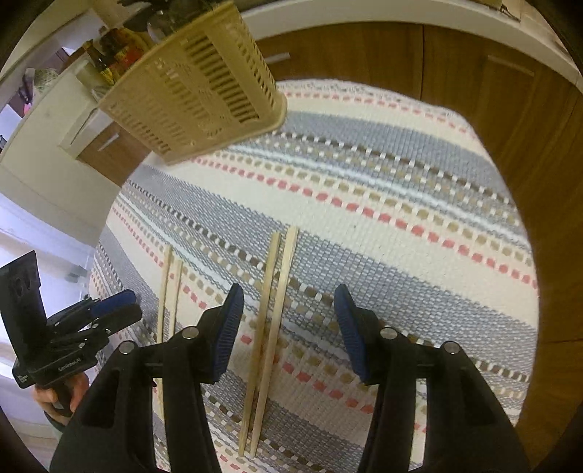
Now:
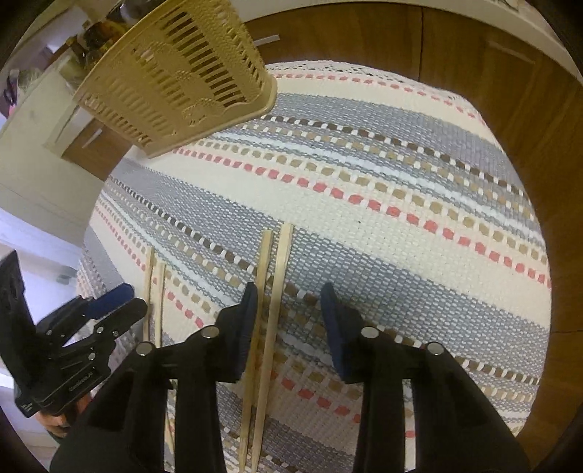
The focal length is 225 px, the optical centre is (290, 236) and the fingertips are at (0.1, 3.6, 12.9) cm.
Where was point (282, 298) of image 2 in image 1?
[287, 291]
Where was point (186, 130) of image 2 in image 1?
[204, 142]
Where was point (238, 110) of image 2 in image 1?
[252, 126]
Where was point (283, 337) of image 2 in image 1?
[286, 325]
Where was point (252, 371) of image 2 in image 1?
[257, 356]
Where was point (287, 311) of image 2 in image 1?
[290, 302]
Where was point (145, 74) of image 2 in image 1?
[169, 89]
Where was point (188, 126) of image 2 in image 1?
[206, 138]
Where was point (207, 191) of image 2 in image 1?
[223, 197]
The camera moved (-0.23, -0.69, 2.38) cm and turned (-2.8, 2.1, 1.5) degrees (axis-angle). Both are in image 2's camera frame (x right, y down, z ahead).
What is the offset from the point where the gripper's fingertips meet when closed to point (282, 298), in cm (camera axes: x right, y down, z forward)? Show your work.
In image 1: (287, 291)
Lens distortion: small
Corrected for the turn = (287, 291) rotated by (2.8, -2.1, -1.5) degrees = (280, 280)
Shift in y = 280 − 298 = -18 px
Pixels from centre = 280 − 236 = 44 px
Depth = (focal length × move down − pixels from centre × move ahead) ÷ shift = (225 × (-0.69) − 44 × 2.38) ÷ (-18) = (-155.25 − 104.72) ÷ (-18) = -259.97 ÷ (-18) = 14.4 cm
Right of the camera = (x − centre x) × depth ÷ focal length = (282 − 290) × 14.4 ÷ 225 = -0.5 cm
Down from the camera = (y − centre y) × depth ÷ focal length = (298 − 236) × 14.4 ÷ 225 = 4.0 cm
From the fingertips = (right, down, depth) − fingertips = (-0.5, 4.0, 14.4) − (0.1, 3.6, 12.9) = (-0.6, 0.4, 1.5) cm
Between the fingers? maybe
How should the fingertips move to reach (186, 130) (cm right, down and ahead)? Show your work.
In image 1: (204, 142)
Lens distortion: too large to triangulate
Depth by eye ≈ 20.1 cm
Right of the camera ≈ -11.0 cm
Down from the camera ≈ -11.2 cm
From the fingertips = (right, down, depth) − fingertips = (-11.0, -11.2, 20.1) − (0.1, 3.6, 12.9) = (-11.1, -14.8, 7.2) cm
Between the fingers? no
